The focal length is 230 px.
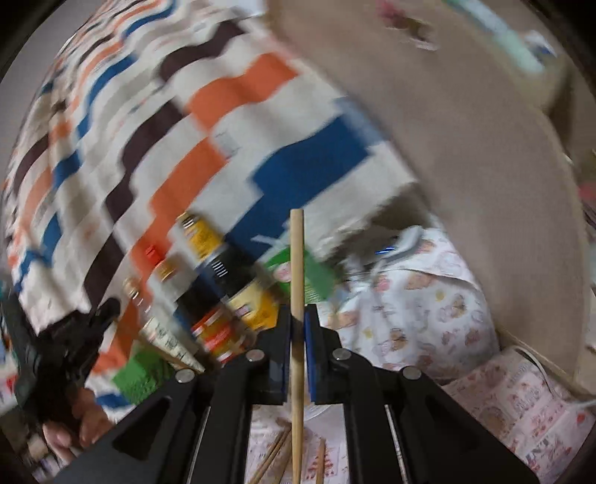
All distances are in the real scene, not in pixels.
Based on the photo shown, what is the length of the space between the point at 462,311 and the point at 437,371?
100mm

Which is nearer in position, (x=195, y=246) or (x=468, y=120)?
(x=468, y=120)

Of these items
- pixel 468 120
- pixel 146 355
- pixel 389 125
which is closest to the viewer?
pixel 468 120

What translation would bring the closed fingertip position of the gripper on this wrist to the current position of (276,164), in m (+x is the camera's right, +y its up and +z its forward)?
(-0.021, 0.124, 0.090)

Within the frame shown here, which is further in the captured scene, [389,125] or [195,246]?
[195,246]

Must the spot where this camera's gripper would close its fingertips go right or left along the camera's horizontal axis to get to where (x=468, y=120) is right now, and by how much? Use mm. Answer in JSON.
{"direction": "right", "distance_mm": 112}

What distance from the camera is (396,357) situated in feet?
0.931

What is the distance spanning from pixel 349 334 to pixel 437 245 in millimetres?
163

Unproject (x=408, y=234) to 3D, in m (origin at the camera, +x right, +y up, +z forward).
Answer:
(0.148, 0.022, 0.278)

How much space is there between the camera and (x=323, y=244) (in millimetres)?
229

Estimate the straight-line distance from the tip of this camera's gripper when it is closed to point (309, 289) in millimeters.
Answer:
156

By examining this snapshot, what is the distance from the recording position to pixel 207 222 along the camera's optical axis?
13.01 inches

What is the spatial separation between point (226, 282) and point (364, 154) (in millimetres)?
246

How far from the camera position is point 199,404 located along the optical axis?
6.0 centimetres

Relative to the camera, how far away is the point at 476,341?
262mm

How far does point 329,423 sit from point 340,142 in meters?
0.330

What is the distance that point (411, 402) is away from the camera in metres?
0.053

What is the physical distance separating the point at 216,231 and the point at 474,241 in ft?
1.135

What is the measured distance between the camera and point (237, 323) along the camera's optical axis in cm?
38.8

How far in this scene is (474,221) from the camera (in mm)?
167

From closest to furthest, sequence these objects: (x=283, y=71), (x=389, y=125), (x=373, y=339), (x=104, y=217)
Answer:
1. (x=389, y=125)
2. (x=283, y=71)
3. (x=373, y=339)
4. (x=104, y=217)

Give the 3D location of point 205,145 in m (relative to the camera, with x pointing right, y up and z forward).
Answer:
(-0.145, 0.170, 0.315)

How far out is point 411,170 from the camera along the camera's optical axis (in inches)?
8.34

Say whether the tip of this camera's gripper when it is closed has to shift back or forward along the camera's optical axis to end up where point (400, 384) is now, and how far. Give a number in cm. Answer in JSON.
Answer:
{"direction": "back", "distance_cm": 6.7}

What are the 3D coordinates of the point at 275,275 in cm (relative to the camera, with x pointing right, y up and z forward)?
(-3.0, -3.4, 32.0)

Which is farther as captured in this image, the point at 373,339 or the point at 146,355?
the point at 146,355

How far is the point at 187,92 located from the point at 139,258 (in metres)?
0.304
